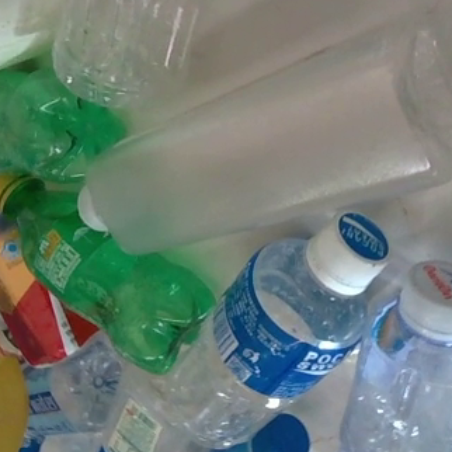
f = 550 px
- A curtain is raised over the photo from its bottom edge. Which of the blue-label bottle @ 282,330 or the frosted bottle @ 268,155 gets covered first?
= the blue-label bottle
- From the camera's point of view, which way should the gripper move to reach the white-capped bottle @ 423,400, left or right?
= right
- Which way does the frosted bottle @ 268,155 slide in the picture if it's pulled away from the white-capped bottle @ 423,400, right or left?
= left
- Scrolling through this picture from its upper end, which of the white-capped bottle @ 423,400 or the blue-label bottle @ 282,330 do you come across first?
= the blue-label bottle
